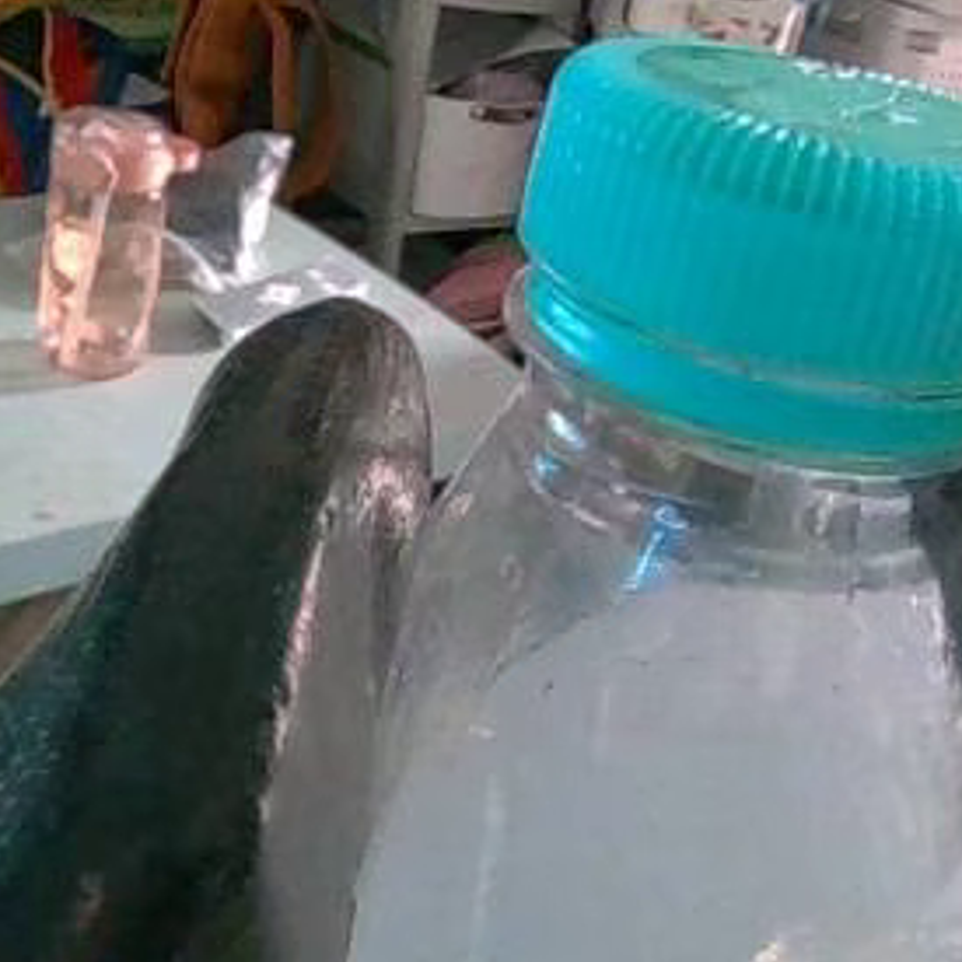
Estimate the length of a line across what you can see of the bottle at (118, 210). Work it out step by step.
Physical size ≈ 18.7 cm
Edges: (103, 374), (128, 113)
Size in the image = √((128 − 103)² + (374 − 113)²) = 262 px
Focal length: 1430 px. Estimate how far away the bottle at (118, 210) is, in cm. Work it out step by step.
Depth = focal length × physical size / size in the image = 1430 × 18.7 / 262 = 102.1 cm
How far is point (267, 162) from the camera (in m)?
1.263
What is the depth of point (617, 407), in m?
0.078
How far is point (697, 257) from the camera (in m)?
0.071
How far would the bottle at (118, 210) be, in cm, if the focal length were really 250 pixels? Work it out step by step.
Depth = focal length × physical size / size in the image = 250 × 18.7 / 262 = 17.8 cm
